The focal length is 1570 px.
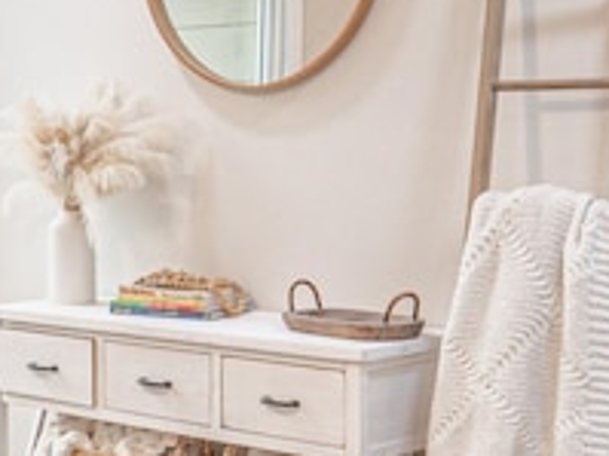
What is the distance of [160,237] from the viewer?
420 cm

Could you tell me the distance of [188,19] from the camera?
162 inches

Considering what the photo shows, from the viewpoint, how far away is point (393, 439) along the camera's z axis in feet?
11.4

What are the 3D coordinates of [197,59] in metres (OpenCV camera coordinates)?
(-0.28, -0.44, 4.09)

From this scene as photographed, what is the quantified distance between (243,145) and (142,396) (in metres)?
0.71

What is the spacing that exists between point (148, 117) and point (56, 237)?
1.33 feet

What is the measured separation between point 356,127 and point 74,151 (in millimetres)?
752

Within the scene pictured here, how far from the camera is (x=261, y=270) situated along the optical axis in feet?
13.1

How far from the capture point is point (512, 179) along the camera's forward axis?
11.7 ft

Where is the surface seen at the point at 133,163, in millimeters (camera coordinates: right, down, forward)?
(-438, -165, 4031)

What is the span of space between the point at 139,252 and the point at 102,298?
0.17 m

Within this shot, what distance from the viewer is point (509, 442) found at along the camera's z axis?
127 inches

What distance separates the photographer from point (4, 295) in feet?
15.0

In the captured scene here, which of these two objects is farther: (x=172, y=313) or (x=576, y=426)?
(x=172, y=313)

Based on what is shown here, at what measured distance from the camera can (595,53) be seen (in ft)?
11.3

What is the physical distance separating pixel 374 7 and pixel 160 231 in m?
0.87

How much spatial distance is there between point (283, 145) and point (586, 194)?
0.87 m

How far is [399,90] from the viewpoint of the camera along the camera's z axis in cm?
374

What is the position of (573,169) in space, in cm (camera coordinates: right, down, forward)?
(56, -13, 348)
